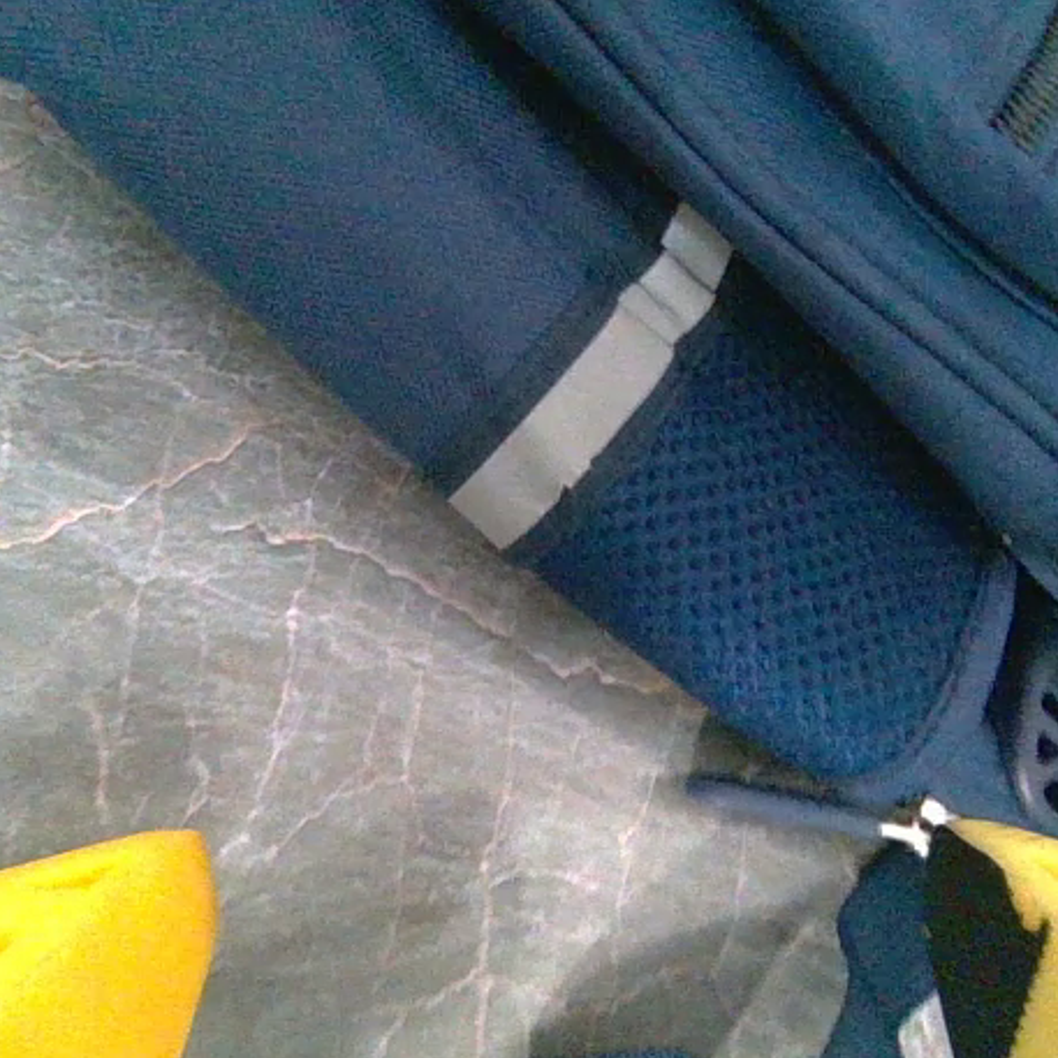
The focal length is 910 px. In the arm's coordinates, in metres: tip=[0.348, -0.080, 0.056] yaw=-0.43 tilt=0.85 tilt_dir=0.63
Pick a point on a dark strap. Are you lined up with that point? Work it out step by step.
Dark strap: at (880, 948)
Spot straight below the gripper: (419, 848)
Error right in the picture ≈ 0.084 m
Error up in the picture ≈ -0.020 m
Picture right, in the arm's axes = (cos(yaw), sin(yaw)) = (cos(-0.43), sin(-0.43)) = (0.909, -0.417)
Picture up, in the arm's axes = (-sin(yaw), cos(yaw)) = (0.417, 0.909)
Move = error right × picture right + error up × picture up = 0.084 × (0.909, -0.417) + (-0.020) × (0.417, 0.909) = (0.068, -0.053) m
New position = tip + move = (0.348, -0.080) + (0.068, -0.053) = (0.416, -0.133) m
Length of the move = √(0.068² + (-0.053)²) = 0.086 m
Lined up (within 0.02 m)? 0.086 ≥ 0.02, so no
